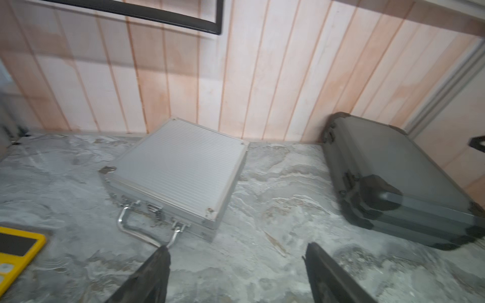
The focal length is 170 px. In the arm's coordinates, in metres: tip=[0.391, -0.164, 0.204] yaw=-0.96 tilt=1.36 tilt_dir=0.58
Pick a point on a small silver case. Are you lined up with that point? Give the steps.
Small silver case: at (180, 167)
Where the gripper would land if lowered vertically: below the image
Gap right in the image ≈ -0.085 m
Gap up in the image ≈ 0.182 m
Image right, in the arm's axes = (cos(yaw), sin(yaw)) = (cos(-0.96), sin(-0.96)) = (0.574, -0.819)
Image up, in the arm's axes = (-sin(yaw), cos(yaw)) = (0.819, 0.574)
Move = gap right * image right + gap up * image up = -0.085 * (0.574, -0.819) + 0.182 * (0.819, 0.574) = (0.100, 0.174) m
Goal = tip + move = (0.391, -0.164) + (0.100, 0.174) = (0.491, 0.010) m
Distance to move = sqrt(0.100^2 + 0.174^2) = 0.201 m
Lined up (within 0.02 m)? 0.201 >= 0.02, so no
